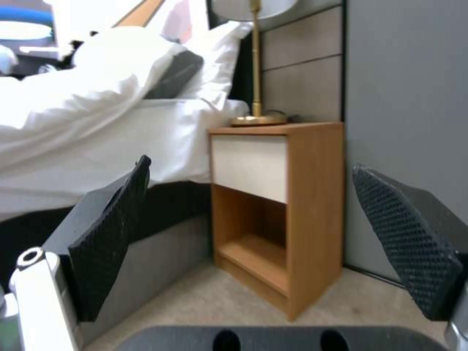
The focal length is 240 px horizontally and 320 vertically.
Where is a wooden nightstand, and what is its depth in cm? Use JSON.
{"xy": [278, 185], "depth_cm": 66.6}
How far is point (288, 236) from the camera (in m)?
0.668
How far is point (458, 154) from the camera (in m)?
0.641
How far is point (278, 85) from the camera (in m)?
0.997
